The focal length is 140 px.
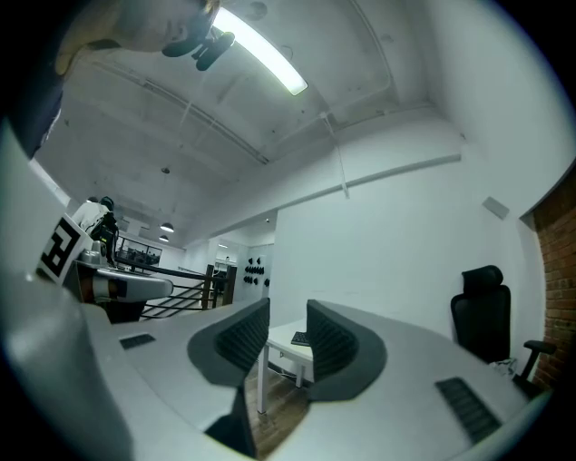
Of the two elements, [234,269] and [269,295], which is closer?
[269,295]

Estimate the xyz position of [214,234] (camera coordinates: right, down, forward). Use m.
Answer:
(-2.066, 0.113, 3.575)

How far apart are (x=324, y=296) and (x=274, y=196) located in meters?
1.590

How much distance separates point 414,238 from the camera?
840mm

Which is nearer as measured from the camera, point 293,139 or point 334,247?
point 334,247

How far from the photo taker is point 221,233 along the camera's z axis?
11.440 feet

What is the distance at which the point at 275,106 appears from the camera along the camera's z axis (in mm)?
1700

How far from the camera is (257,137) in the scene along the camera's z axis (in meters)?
2.237

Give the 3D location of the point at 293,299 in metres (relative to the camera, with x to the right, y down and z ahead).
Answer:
(0.057, 0.730, 1.362)

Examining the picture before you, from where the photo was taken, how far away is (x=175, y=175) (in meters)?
3.198

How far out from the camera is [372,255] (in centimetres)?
102.7

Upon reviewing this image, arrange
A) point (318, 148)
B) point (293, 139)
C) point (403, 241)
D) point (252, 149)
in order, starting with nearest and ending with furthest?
point (403, 241) < point (318, 148) < point (293, 139) < point (252, 149)

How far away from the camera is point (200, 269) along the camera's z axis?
4297 mm

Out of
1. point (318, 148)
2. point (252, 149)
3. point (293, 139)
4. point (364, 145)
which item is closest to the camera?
point (364, 145)

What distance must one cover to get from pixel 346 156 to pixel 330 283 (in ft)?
4.781

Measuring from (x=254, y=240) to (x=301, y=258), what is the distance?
3845 millimetres

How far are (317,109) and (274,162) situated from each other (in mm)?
1233

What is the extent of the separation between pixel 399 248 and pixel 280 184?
71.21 inches

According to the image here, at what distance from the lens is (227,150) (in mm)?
2637

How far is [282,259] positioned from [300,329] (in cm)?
86.2

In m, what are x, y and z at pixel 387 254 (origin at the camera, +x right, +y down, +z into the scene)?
(0.805, 0.194, 0.947)

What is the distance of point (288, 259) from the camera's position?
1.584m

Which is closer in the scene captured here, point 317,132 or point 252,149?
point 317,132
